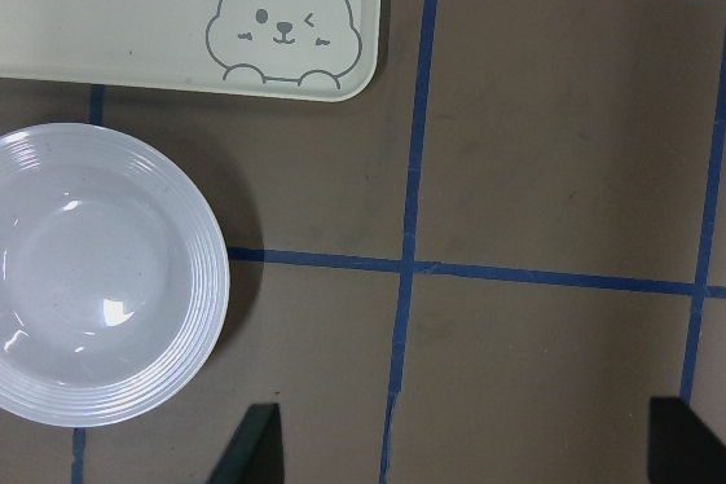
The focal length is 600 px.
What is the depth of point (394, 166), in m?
0.470
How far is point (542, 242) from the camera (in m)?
0.481
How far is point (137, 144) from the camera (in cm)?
42.6
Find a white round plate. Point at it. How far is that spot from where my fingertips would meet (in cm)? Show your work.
Where the fingertips would meet: at (461, 413), depth ≈ 16.0 cm
White round plate: at (117, 280), depth ≈ 46.1 cm
Forward = object depth - fingertip depth = 46.1 - 16.0 = 30.1 cm
Right of the fingertips ≈ -24.2 cm
Down from the fingertips ≈ 0.6 cm
Straight-line distance = √(forward² + right² + down²) = √(30.1² + (-24.2)² + 0.6²) = 38.6 cm
